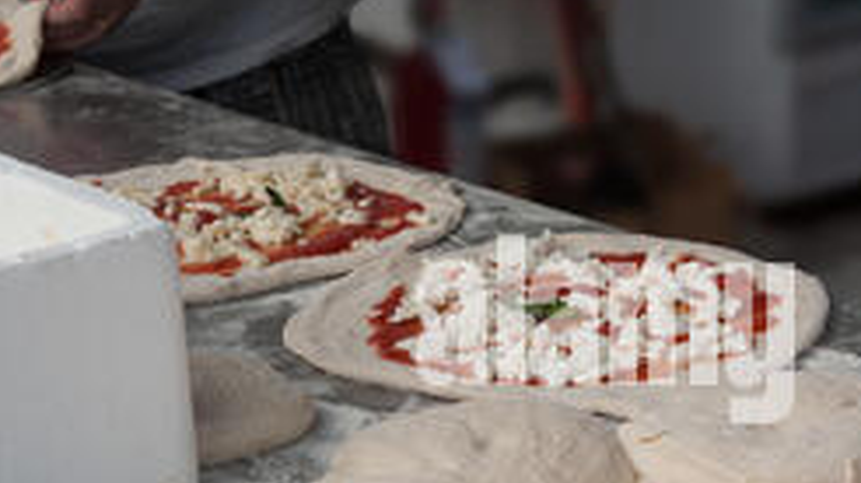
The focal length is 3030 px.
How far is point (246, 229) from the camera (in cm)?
167.9
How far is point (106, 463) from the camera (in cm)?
128.8
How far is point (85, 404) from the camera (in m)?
1.270
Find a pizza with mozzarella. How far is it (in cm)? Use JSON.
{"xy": [561, 320], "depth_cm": 153.4}
